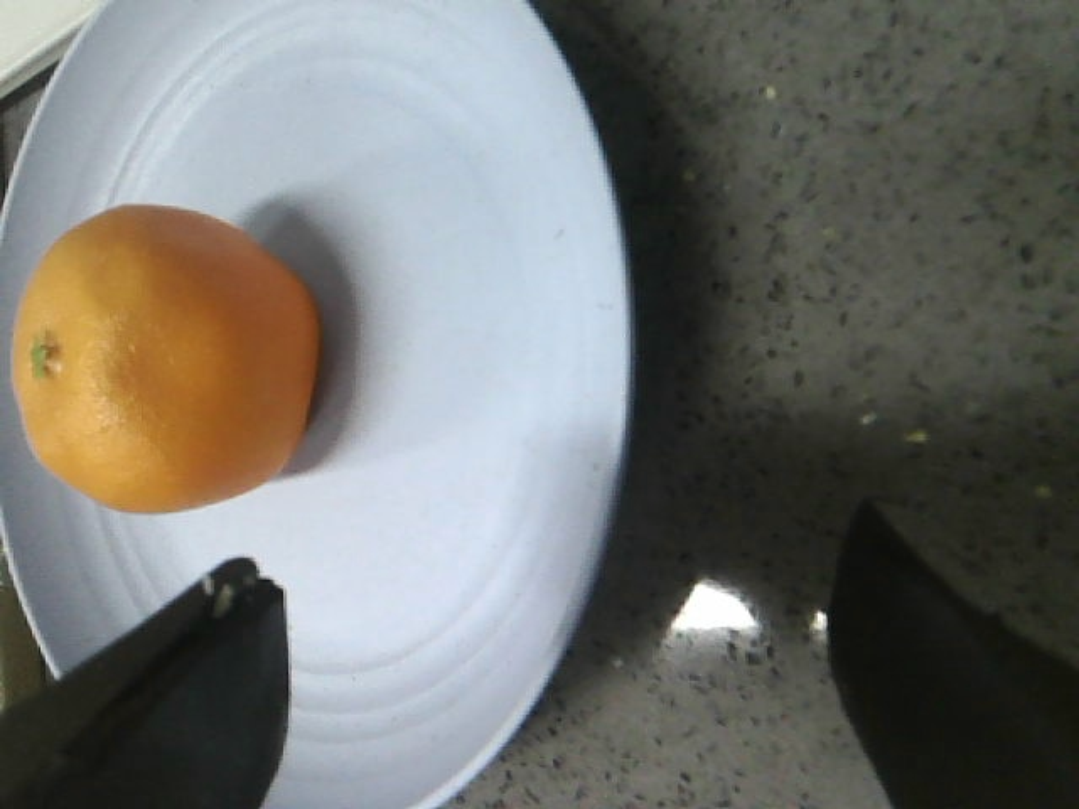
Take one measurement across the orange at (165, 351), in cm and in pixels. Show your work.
Real size ≈ 7.0 cm
Edges: (165, 208), (165, 509)
Size in pixels = 509 − 208 = 301 px
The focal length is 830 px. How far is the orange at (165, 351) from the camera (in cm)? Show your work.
Distance = focal length × real size / size in pixels = 830 × 7.0 / 301 = 19.3 cm
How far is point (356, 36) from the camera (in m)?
0.211
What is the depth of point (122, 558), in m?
0.267
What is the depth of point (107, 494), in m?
0.190
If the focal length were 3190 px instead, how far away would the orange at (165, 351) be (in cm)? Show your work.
Distance = focal length × real size / size in pixels = 3190 × 7.0 / 301 = 74.2 cm
